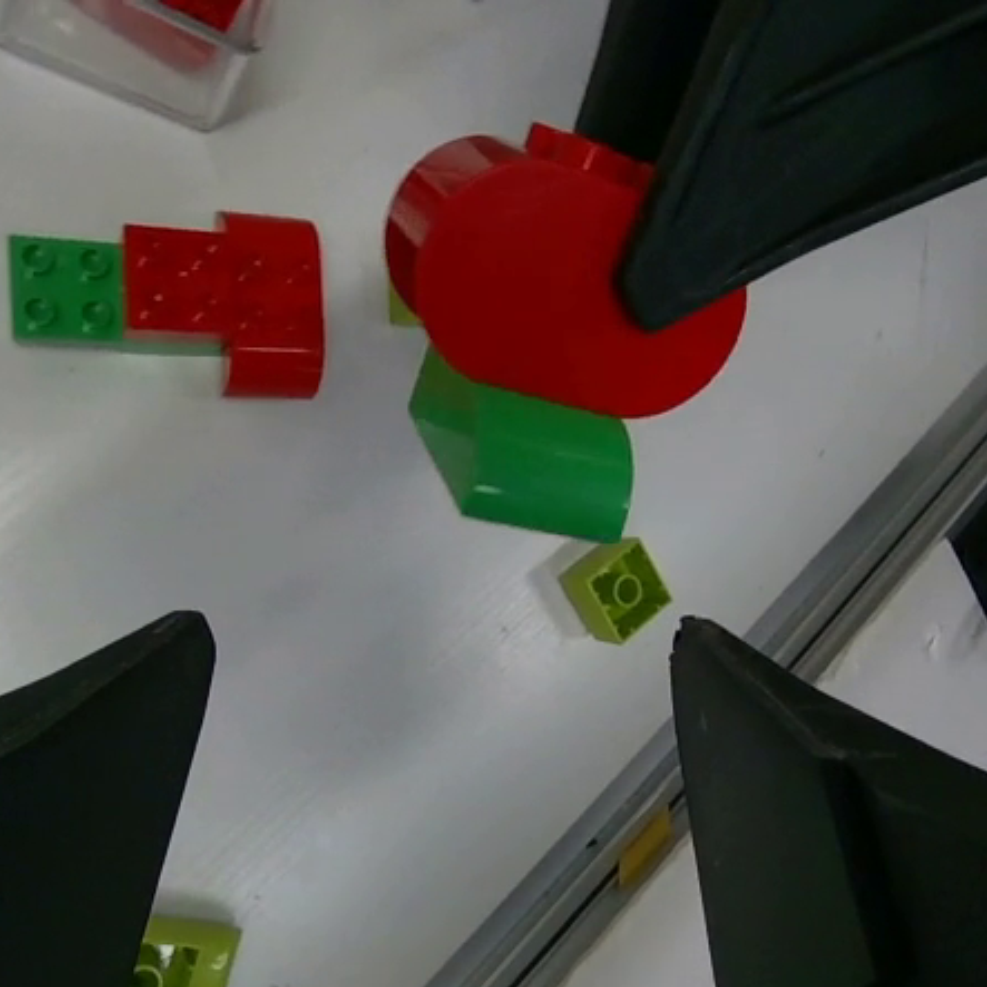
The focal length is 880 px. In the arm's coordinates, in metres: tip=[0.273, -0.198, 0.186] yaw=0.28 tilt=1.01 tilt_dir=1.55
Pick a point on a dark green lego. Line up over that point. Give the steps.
Dark green lego: pixel (529, 457)
Going straight down, the gripper lands at: (235, 615)
Gap right in the picture ≈ 0.017 m
Gap up in the picture ≈ 0.031 m
Picture right, in the arm's axes = (cos(yaw), sin(yaw)) = (cos(0.28), sin(0.28)) = (0.961, 0.276)
Picture up, in the arm's axes = (-sin(yaw), cos(yaw)) = (-0.276, 0.961)
Move = gap right · picture right + gap up · picture up = 0.017 · (0.961, 0.276) + 0.031 · (-0.276, 0.961) = (0.008, 0.034) m
New position = tip + move = (0.273, -0.198) + (0.008, 0.034) = (0.281, -0.164) m
Distance to move = √(0.008² + 0.034²) = 0.035 m
Lined up to begin with (within 0.02 m)? 0.035 ≥ 0.02, so no
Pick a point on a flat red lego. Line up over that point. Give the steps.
Flat red lego: pixel (239, 295)
Going straight down, the gripper lands at: (235, 615)
Gap right in the picture ≈ -0.008 m
Gap up in the picture ≈ 0.102 m
Picture right, in the arm's axes = (cos(yaw), sin(yaw)) = (cos(0.28), sin(0.28)) = (0.961, 0.276)
Picture up, in the arm's axes = (-sin(yaw), cos(yaw)) = (-0.276, 0.961)
Move = gap right · picture right + gap up · picture up = -0.008 · (0.961, 0.276) + 0.102 · (-0.276, 0.961) = (-0.036, 0.096) m
New position = tip + move = (0.273, -0.198) + (-0.036, 0.096) = (0.237, -0.102) m
Distance to move = √((-0.036)² + 0.096²) = 0.103 m
Lined up to begin with (within 0.02 m)? 0.103 ≥ 0.02, so no
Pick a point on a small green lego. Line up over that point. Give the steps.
Small green lego: pixel (65, 290)
Going straight down, the gripper lands at: (235, 615)
Gap right in the picture ≈ -0.059 m
Gap up in the picture ≈ 0.100 m
Picture right, in the arm's axes = (cos(yaw), sin(yaw)) = (cos(0.28), sin(0.28)) = (0.961, 0.276)
Picture up, in the arm's axes = (-sin(yaw), cos(yaw)) = (-0.276, 0.961)
Move = gap right · picture right + gap up · picture up = -0.059 · (0.961, 0.276) + 0.100 · (-0.276, 0.961) = (-0.084, 0.080) m
New position = tip + move = (0.273, -0.198) + (-0.084, 0.080) = (0.189, -0.118) m
Distance to move = √((-0.084)² + 0.080²) = 0.116 m
Lined up to begin with (within 0.02 m)? 0.116 ≥ 0.02, so no
